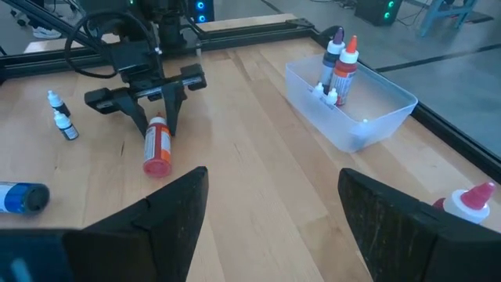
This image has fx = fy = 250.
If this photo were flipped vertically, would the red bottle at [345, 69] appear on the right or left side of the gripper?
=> right
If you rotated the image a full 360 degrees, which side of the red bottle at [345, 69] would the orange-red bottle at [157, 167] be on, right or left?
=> left
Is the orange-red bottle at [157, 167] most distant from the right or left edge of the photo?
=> right
